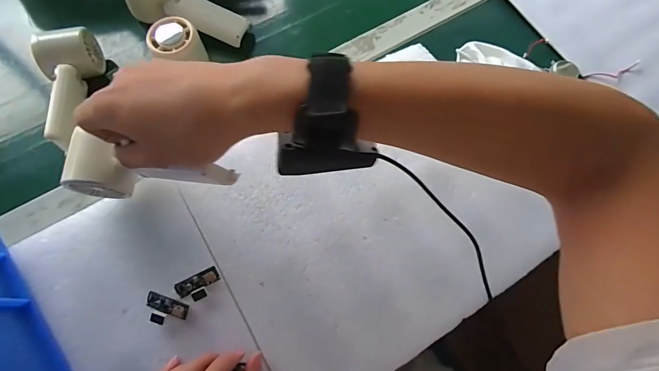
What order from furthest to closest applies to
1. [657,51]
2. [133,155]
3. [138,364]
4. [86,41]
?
[657,51]
[86,41]
[138,364]
[133,155]

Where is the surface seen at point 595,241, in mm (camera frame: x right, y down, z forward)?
(138, 29, 183)

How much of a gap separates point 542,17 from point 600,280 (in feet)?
1.47

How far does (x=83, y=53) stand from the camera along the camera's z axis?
1.355ft

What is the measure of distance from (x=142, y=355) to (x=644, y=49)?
689 mm

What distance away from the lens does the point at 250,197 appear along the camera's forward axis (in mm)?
354

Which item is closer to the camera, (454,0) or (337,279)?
(337,279)

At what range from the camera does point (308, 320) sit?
315mm

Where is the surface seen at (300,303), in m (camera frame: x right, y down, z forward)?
(-0.027, 0.107, 0.319)

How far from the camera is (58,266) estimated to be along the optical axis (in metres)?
0.33

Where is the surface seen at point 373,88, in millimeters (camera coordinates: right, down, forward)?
(25, -55, 200)

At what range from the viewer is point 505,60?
43.0 cm

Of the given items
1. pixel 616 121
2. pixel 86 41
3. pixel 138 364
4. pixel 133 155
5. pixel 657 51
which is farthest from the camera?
pixel 657 51

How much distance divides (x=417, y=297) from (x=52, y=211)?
39.3 cm

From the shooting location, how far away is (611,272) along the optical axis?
17.2 cm

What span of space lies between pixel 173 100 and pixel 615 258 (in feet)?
0.81

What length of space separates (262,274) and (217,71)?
19.1cm

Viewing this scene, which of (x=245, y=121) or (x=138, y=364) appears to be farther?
(x=138, y=364)

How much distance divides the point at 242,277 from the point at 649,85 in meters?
0.55

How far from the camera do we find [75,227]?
0.34m

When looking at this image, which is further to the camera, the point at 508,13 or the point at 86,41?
the point at 508,13

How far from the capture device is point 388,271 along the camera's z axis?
0.33 metres

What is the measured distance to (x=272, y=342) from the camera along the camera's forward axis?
1.006 feet
